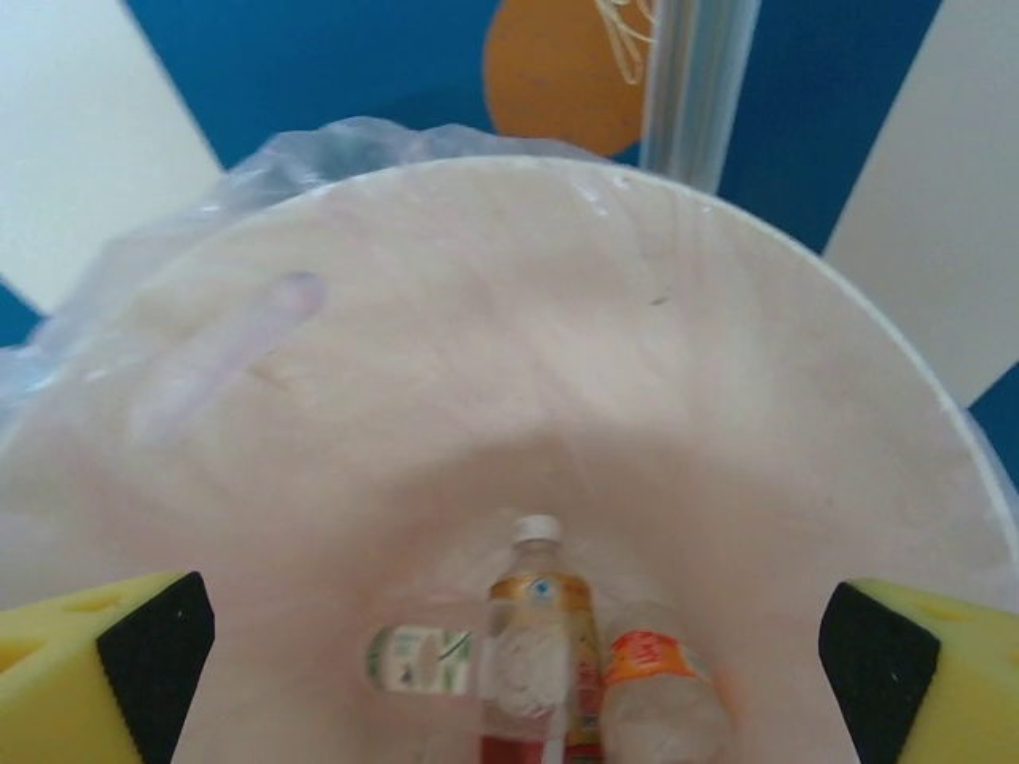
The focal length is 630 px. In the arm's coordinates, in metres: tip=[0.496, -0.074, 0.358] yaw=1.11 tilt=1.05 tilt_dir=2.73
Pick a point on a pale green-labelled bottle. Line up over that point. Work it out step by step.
Pale green-labelled bottle: at (417, 656)
Spot straight below the gripper: (559, 730)
Gap right in the picture ≈ -0.069 m
Gap up in the picture ≈ 0.033 m
Picture right, in the arm's axes = (cos(yaw), sin(yaw)) = (cos(1.11), sin(1.11)) = (0.445, 0.896)
Picture up, in the arm's axes = (-sin(yaw), cos(yaw)) = (-0.896, 0.445)
Move = gap right × picture right + gap up × picture up = -0.069 × (0.445, 0.896) + 0.033 × (-0.896, 0.445) = (-0.060, -0.047) m
Goal = tip + move = (0.496, -0.074) + (-0.060, -0.047) = (0.436, -0.121) m
Distance to move = √((-0.060)² + (-0.047)²) = 0.076 m
Lined up before the move (within 0.02 m)? 0.076 ≥ 0.02, so no
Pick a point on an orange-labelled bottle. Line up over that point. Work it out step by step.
Orange-labelled bottle: at (653, 666)
Spot straight below the gripper: (559, 730)
Gap right in the picture ≈ 0.048 m
Gap up in the picture ≈ 0.029 m
Picture right, in the arm's axes = (cos(yaw), sin(yaw)) = (cos(1.11), sin(1.11)) = (0.445, 0.896)
Picture up, in the arm's axes = (-sin(yaw), cos(yaw)) = (-0.896, 0.445)
Move = gap right × picture right + gap up × picture up = 0.048 × (0.445, 0.896) + 0.029 × (-0.896, 0.445) = (-0.005, 0.056) m
Goal = tip + move = (0.496, -0.074) + (-0.005, 0.056) = (0.491, -0.018) m
Distance to move = √((-0.005)² + 0.056²) = 0.056 m
Lined up before the move (within 0.02 m)? 0.056 ≥ 0.02, so no
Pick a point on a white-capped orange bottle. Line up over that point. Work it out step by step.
White-capped orange bottle: at (537, 639)
Spot straight below the gripper: (559, 730)
Gap right in the picture ≈ -0.009 m
Gap up in the picture ≈ 0.040 m
Picture right, in the arm's axes = (cos(yaw), sin(yaw)) = (cos(1.11), sin(1.11)) = (0.445, 0.896)
Picture up, in the arm's axes = (-sin(yaw), cos(yaw)) = (-0.896, 0.445)
Move = gap right × picture right + gap up × picture up = -0.009 × (0.445, 0.896) + 0.040 × (-0.896, 0.445) = (-0.040, 0.010) m
Goal = tip + move = (0.496, -0.074) + (-0.040, 0.010) = (0.456, -0.064) m
Distance to move = √((-0.040)² + 0.010²) = 0.041 m
Lined up before the move (within 0.02 m)? 0.041 ≥ 0.02, so no
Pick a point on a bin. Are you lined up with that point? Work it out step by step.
Bin: at (480, 366)
Spot straight below the gripper: (559, 730)
Gap right in the picture ≈ -0.029 m
Gap up in the picture ≈ 0.146 m
Picture right, in the arm's axes = (cos(yaw), sin(yaw)) = (cos(1.11), sin(1.11)) = (0.445, 0.896)
Picture up, in the arm's axes = (-sin(yaw), cos(yaw)) = (-0.896, 0.445)
Move = gap right × picture right + gap up × picture up = -0.029 × (0.445, 0.896) + 0.146 × (-0.896, 0.445) = (-0.144, 0.039) m
Goal = tip + move = (0.496, -0.074) + (-0.144, 0.039) = (0.352, -0.035) m
Distance to move = √((-0.144)² + 0.039²) = 0.149 m
Lined up (within 0.02 m)? 0.149 ≥ 0.02, so no
